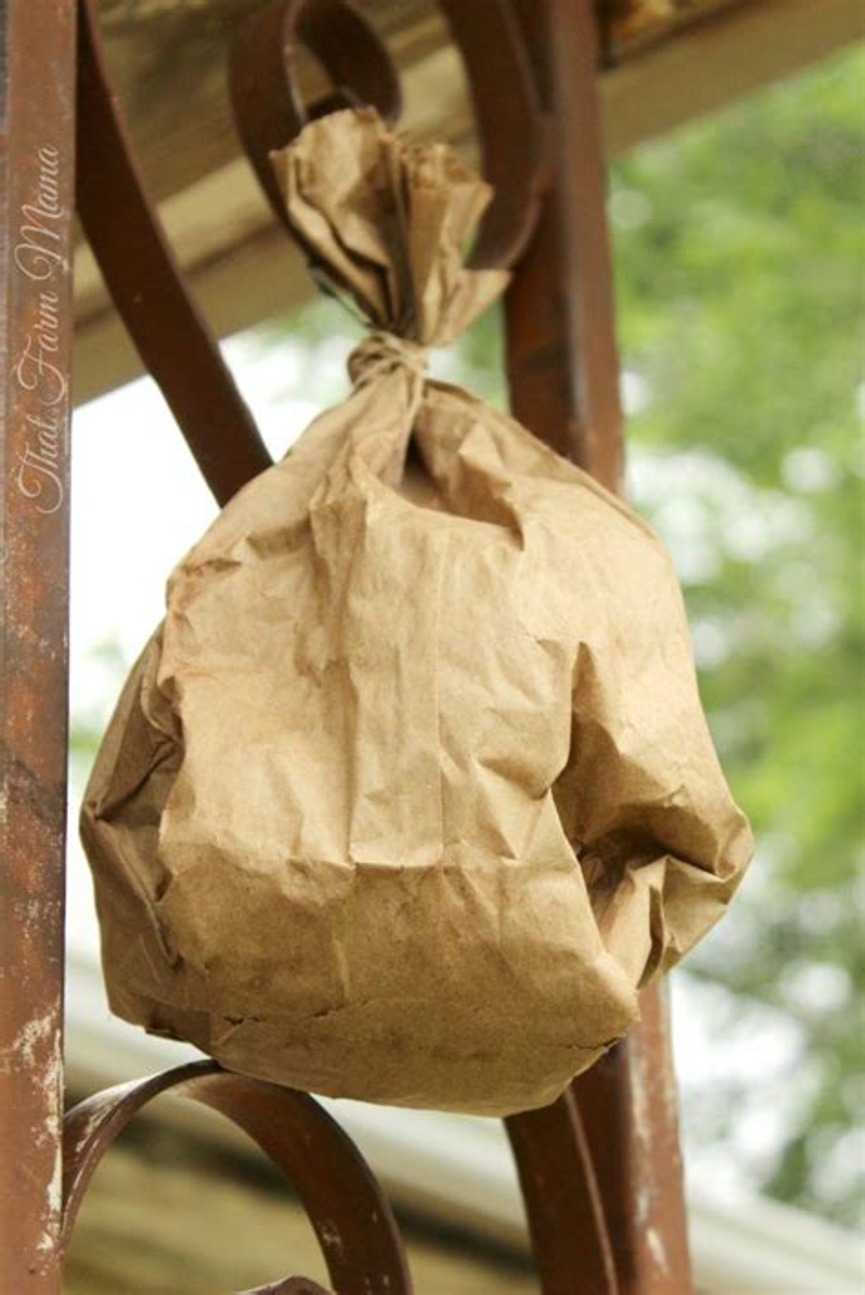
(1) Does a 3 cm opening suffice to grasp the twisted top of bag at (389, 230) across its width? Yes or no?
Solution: no
